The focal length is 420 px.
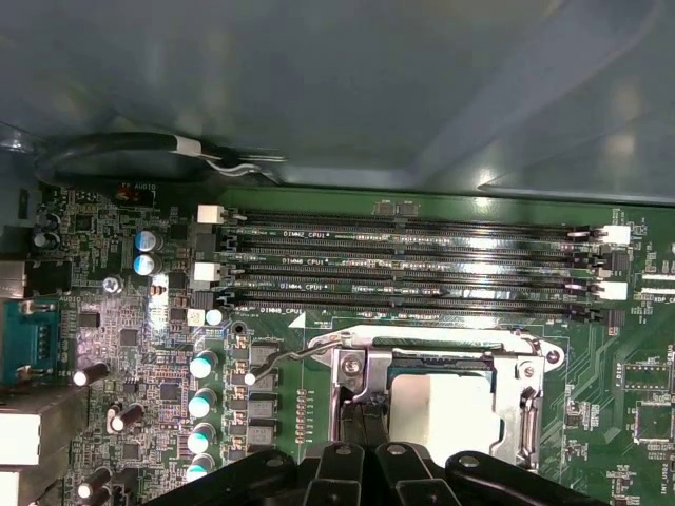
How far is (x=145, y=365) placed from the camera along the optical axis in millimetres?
165

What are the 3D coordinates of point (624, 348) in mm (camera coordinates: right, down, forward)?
(120, 37, 171)

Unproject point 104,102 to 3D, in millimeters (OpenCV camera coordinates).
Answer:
(-51, -34, 91)

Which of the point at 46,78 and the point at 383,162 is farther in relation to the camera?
the point at 383,162

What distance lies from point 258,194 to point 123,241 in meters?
0.057

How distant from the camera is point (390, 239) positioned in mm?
166

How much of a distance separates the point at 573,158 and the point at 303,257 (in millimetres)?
98

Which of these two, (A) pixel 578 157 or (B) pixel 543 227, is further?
(B) pixel 543 227

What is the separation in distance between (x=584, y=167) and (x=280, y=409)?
0.137 metres

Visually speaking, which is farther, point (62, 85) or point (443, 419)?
point (443, 419)

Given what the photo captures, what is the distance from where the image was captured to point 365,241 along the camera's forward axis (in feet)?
0.544

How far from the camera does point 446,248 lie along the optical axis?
16.7cm

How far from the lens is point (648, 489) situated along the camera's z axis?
0.567 feet

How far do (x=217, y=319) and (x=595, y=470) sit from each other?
0.167m

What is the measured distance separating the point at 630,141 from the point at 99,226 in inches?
6.91

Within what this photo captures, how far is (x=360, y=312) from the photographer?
0.167 m

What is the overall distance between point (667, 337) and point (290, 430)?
6.32 inches

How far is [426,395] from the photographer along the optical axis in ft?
0.528

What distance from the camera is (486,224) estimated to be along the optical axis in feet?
0.547

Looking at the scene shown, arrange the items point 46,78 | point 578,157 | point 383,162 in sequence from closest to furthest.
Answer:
point 46,78 < point 578,157 < point 383,162

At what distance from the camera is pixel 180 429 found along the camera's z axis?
0.546 ft

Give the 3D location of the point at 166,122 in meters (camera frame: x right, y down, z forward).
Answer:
(-0.043, -0.034, 0.105)

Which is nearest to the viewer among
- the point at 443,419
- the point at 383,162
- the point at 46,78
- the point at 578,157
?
the point at 46,78
